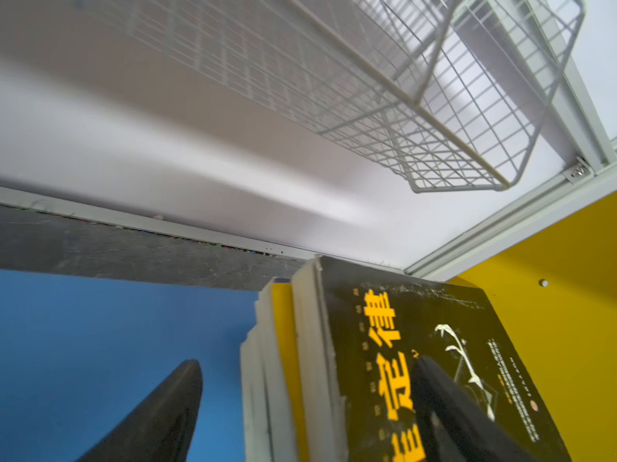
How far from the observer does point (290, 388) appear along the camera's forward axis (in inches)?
4.51

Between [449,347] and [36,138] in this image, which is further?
[36,138]

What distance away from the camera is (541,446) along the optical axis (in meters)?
0.180

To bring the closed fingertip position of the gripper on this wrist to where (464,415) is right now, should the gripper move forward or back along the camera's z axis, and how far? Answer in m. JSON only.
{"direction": "back", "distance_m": 0.026}

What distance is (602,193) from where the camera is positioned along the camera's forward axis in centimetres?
43.0

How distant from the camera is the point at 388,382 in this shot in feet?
0.402

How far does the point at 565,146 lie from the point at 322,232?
396 millimetres

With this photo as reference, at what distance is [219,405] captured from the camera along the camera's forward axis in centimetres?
15.0

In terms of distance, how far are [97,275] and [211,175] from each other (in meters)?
0.158

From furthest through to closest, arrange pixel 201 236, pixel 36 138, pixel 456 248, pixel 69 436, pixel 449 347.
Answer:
1. pixel 456 248
2. pixel 201 236
3. pixel 36 138
4. pixel 449 347
5. pixel 69 436

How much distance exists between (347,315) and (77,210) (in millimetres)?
340

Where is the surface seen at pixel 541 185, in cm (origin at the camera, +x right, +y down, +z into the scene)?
(41.3, -7.6, 47.3)

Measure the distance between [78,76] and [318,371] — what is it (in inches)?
11.34

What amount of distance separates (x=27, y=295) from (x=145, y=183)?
0.211 metres

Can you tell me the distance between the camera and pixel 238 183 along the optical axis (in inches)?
13.42

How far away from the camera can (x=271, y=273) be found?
0.401m

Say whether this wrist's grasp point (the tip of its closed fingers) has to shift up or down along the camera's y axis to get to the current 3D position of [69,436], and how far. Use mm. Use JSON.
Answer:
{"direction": "down", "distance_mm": 34}

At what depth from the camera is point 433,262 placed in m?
0.623

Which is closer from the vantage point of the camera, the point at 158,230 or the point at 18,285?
the point at 18,285

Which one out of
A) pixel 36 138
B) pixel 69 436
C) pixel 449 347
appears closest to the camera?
pixel 69 436

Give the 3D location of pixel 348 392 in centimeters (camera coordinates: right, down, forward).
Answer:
(1.6, 6.1, 10.6)

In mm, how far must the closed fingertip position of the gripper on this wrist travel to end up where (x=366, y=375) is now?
37

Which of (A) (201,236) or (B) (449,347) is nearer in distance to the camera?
(B) (449,347)

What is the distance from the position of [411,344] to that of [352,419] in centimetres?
6.3

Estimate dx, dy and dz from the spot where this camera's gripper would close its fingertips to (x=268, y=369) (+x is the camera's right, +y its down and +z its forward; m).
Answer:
(-0.016, 0.014, 0.034)

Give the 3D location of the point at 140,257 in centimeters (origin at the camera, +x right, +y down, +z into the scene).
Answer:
(-20.1, 2.9, 30.5)

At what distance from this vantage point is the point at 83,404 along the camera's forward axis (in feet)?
0.387
